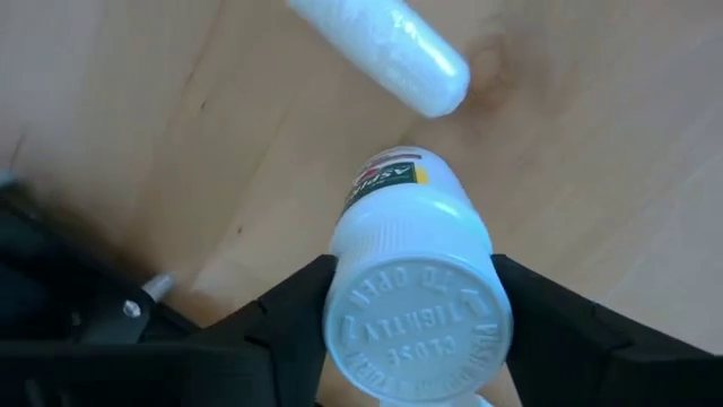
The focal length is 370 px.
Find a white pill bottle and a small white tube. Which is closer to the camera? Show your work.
White pill bottle: at (418, 312), depth: about 7.9 cm
Small white tube: at (375, 29), depth: about 10.5 cm
Compare the depths: 7.9 < 10.5
Closer: white pill bottle
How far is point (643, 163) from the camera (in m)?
0.129
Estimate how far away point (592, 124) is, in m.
0.127
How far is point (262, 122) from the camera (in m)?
0.146
